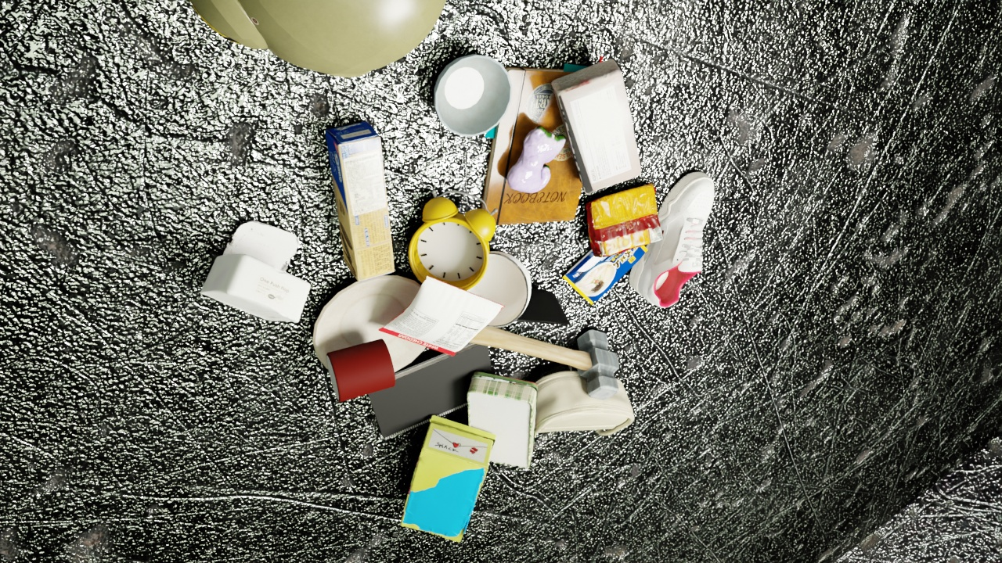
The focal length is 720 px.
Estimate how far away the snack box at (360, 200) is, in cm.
94.4
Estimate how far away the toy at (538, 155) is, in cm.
101.7
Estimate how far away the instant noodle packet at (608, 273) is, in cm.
121.1
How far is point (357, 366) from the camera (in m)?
1.022
